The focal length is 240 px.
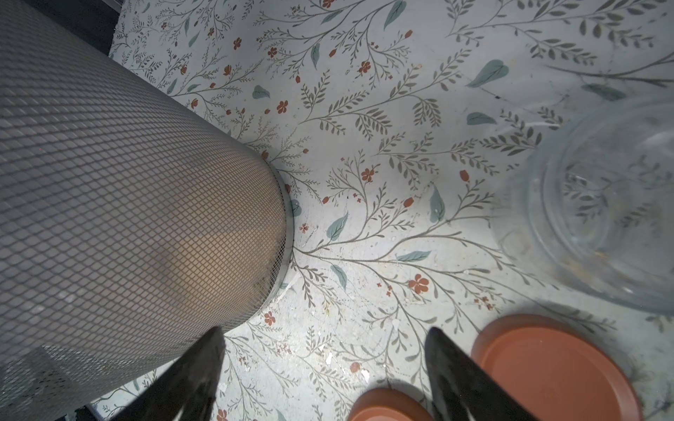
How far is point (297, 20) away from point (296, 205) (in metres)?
0.230

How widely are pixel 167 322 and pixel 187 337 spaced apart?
26 mm

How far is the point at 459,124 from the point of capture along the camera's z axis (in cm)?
21.2

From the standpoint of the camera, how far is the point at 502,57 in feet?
0.674

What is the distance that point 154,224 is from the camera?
0.134 meters

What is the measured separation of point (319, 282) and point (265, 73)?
263 mm

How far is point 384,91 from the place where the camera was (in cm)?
24.6

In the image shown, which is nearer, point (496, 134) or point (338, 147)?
point (496, 134)

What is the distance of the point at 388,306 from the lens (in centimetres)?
21.5

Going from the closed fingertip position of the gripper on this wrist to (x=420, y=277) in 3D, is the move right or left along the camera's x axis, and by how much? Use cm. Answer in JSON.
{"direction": "right", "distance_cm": 8.2}

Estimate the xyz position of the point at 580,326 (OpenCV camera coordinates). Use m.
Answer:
(0.175, 0.077, 0.162)

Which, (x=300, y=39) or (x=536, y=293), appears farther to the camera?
(x=300, y=39)

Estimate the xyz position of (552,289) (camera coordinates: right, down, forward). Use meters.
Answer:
(0.164, 0.056, 0.171)

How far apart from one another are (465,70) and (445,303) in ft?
0.642

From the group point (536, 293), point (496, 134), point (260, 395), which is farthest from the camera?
point (260, 395)

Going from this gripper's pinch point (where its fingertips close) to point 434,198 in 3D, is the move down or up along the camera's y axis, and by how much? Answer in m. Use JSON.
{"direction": "up", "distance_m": 0.058}

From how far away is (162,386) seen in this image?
6.6 cm

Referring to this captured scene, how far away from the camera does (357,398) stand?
8.45 inches

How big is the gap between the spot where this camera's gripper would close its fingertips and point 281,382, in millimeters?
199

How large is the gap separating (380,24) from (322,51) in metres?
0.071

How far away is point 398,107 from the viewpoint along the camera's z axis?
237 millimetres

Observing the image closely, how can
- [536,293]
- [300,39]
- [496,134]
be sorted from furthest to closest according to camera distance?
[300,39], [496,134], [536,293]

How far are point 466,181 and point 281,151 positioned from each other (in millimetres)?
200

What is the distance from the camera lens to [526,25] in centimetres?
20.2

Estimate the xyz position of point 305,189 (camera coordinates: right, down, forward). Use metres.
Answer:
(-0.024, -0.018, 0.269)

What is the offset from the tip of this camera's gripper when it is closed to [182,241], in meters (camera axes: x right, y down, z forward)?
(-0.091, -0.031, 0.053)

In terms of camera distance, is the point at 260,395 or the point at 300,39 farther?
the point at 300,39
